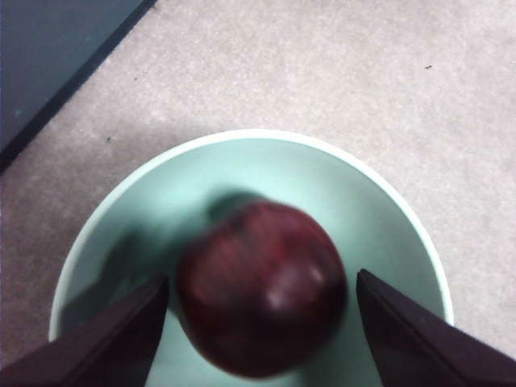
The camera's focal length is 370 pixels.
**gripper aperture needed for the plum? Answer in a sentence.**
The real width of the plum is roughly 2.1 inches.

**Quick one: depth of the plum? Answer in a sentence.**
The camera depth at the plum is 4.0 inches.

